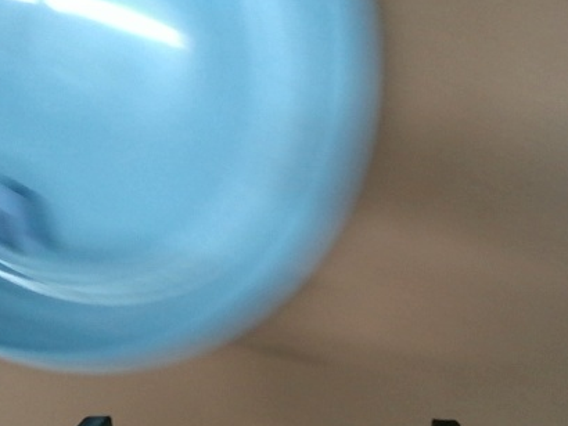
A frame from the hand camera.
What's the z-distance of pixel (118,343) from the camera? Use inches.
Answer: ~7.6 inches
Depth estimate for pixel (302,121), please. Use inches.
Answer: ~7.0 inches
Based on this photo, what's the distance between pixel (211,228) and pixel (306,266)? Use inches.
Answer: ~1.5 inches
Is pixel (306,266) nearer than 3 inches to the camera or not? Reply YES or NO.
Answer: NO
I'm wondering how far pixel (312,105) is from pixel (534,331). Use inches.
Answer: ~4.6 inches
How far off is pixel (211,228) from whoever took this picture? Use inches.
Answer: ~7.5 inches
